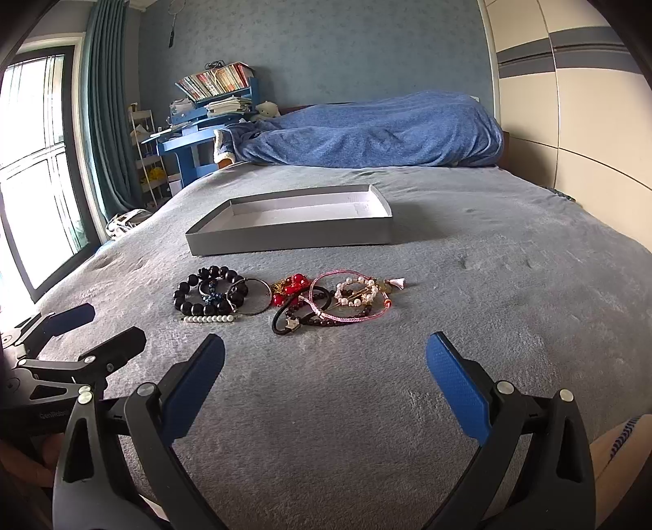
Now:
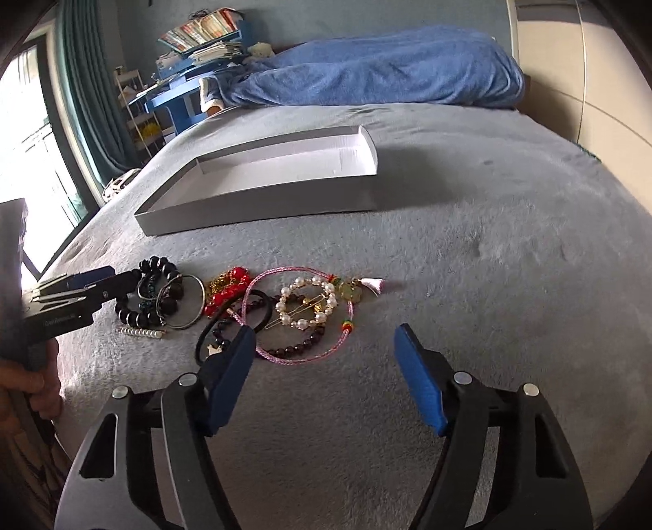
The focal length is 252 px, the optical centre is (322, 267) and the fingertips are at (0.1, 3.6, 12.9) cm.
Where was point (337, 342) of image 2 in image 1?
[381, 312]
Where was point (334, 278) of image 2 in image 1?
[372, 279]
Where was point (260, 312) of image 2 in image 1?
[320, 301]
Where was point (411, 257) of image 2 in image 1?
[419, 269]
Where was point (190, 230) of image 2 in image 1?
[236, 253]
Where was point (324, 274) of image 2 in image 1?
[365, 276]
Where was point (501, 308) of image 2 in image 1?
[485, 293]
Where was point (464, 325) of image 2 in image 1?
[461, 301]
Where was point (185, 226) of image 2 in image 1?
[231, 250]
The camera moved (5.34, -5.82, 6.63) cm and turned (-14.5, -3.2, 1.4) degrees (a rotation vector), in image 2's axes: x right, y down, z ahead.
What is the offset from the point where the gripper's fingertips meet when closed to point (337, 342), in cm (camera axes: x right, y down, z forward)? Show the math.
Match in image 1: (381, 312)
Lens distortion: small
With the camera's turn undone = (381, 312) rotated by (14.5, 3.2, -1.4) degrees = (396, 246)
Disparity in y = 246 - 342 = -96 px
Pixels from centre = 246 - 267 = -21 px
Depth = (focal length * move down - pixels from centre * move ahead) / disparity = (252 * (-5.82) - (-21) * 6.63) / (-96) = (-1466.64 - (-139.23)) / (-96) = -1327.41 / (-96) = 13.8 cm
Right of the camera: about 0.8 cm
Down from the camera: about 4.3 cm
Offset = (right, down, depth) - fingertips = (0.8, 4.3, 13.8) - (0.1, 3.6, 12.9) = (0.7, 0.7, 0.9) cm
Between the fingers? maybe
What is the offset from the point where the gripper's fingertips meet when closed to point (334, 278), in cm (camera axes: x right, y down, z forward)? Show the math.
Match in image 1: (372, 279)
Lens distortion: small
With the camera's turn undone = (372, 279) rotated by (14.5, 3.2, -1.4) degrees = (388, 213)
Disparity in y = 213 - 278 = -65 px
Pixels from centre = 213 - 267 = -54 px
Depth = (focal length * move down - pixels from centre * move ahead) / disparity = (252 * (-5.82) - (-54) * 6.63) / (-65) = (-1466.64 - (-358.02)) / (-65) = -1108.62 / (-65) = 17.1 cm
Right of the camera = (x - centre x) * depth / focal length = (334 - 322) * 17.1 / 252 = 0.8 cm
Down from the camera = (y - centre y) * depth / focal length = (278 - 267) * 17.1 / 252 = 0.7 cm
Offset = (right, down, depth) - fingertips = (0.8, 0.7, 17.1) - (0.1, 3.6, 12.9) = (0.7, -2.9, 4.2) cm
Between the fingers? no
